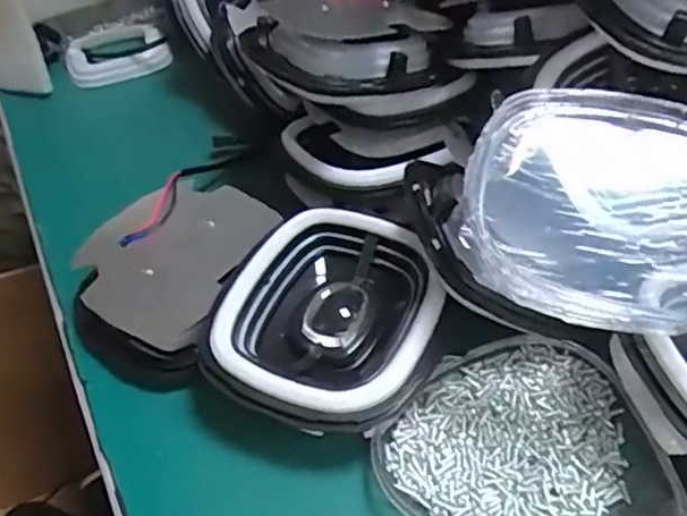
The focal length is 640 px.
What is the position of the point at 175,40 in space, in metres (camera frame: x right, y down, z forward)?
(-0.161, -0.209, 0.629)

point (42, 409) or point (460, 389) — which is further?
point (42, 409)

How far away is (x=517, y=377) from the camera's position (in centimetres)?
35.9

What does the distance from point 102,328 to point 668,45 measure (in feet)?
1.190

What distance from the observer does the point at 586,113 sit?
1.099 ft

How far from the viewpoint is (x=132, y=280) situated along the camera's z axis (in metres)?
0.424

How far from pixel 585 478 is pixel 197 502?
20.6cm

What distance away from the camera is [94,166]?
83.2 cm

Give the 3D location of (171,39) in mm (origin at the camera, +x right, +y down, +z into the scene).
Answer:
(-163, -208, 624)

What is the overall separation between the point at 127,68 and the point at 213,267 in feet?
1.064

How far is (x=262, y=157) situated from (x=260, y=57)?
11.5cm

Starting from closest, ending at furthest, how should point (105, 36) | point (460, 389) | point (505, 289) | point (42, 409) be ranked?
point (505, 289) < point (460, 389) < point (105, 36) < point (42, 409)

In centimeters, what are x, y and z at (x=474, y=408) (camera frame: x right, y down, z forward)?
(7.2, 8.3, 35.1)

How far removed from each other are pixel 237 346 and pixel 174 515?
99 mm

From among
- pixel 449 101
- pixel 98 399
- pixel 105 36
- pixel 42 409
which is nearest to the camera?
pixel 98 399

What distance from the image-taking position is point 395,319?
37.0cm

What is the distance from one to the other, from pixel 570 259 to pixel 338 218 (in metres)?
0.150

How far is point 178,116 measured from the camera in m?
0.765

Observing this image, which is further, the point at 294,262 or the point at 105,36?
the point at 105,36

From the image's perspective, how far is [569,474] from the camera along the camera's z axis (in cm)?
31.9

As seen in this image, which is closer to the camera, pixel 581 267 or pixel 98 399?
pixel 581 267

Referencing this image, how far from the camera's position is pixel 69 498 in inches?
43.61

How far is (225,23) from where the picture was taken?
0.558m
